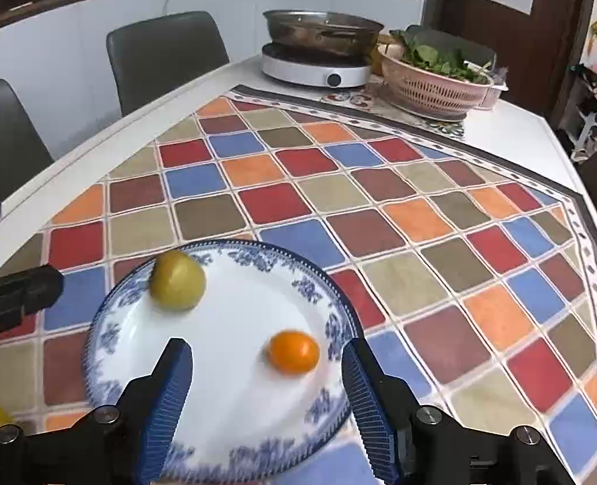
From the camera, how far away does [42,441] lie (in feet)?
0.195

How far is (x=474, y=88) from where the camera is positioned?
0.548 meters

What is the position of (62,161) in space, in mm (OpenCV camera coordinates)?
(-355, -126, 446)

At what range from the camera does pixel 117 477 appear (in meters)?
0.057

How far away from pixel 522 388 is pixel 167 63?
0.935 m

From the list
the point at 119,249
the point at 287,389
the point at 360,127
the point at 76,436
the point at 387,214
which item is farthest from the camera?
the point at 360,127

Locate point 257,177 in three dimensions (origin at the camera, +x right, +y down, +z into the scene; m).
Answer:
(-0.051, -0.081, 0.437)

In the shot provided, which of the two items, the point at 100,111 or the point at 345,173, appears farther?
the point at 100,111

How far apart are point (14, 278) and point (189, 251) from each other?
224mm

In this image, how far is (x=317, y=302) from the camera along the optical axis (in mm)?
294

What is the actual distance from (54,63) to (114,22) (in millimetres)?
266

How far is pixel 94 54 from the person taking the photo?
87.7cm

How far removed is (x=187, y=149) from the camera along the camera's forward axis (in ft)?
1.569

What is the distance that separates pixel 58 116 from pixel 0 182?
0.361m

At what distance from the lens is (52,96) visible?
0.796 metres

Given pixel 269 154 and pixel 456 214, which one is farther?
pixel 269 154

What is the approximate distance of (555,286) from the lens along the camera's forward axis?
0.346 metres

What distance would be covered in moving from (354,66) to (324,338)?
582 mm

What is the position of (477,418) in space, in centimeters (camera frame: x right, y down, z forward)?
(14.5, 13.7, 23.3)

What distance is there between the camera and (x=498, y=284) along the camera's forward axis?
34.0cm

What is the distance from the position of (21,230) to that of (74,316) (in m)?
0.172

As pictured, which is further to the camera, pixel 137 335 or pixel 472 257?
pixel 472 257

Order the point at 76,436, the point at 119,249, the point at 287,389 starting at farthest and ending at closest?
the point at 119,249, the point at 287,389, the point at 76,436
